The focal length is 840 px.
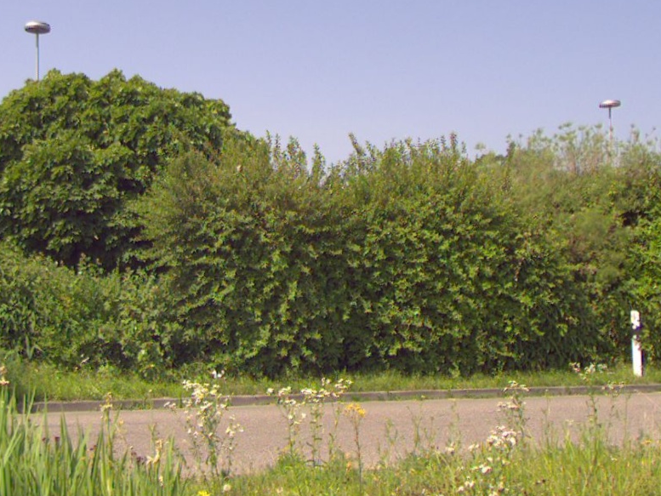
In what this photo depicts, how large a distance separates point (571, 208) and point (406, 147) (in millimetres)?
2925

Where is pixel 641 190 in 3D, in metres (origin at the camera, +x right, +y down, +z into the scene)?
(5.55, -1.00, 16.36)

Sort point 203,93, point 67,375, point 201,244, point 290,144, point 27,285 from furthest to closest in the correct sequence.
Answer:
point 203,93, point 290,144, point 201,244, point 27,285, point 67,375

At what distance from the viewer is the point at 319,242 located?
12.2 m

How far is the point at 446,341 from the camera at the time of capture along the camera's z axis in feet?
43.4

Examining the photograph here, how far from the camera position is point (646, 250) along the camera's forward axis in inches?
625

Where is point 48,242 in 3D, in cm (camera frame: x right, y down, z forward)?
(-499, -10, 1428)

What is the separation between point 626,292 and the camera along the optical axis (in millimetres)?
15517

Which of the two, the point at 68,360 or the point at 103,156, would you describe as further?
the point at 103,156

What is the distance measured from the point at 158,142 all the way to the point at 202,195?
256 centimetres

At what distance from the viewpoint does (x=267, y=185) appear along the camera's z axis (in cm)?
1185

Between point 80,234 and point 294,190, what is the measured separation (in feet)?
12.9

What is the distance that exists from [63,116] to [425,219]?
252 inches

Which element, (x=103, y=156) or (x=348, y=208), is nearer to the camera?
(x=348, y=208)

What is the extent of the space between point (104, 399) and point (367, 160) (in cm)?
614

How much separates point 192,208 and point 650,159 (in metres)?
9.36

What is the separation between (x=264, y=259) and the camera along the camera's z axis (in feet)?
39.1

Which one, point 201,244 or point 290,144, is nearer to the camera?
point 201,244

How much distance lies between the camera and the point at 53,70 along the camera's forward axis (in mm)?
14515

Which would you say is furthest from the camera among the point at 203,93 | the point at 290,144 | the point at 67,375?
the point at 203,93

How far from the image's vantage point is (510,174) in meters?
15.5

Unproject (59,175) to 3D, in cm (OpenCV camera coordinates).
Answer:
(-447, -115, 1339)

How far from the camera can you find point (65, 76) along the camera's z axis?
14586 mm
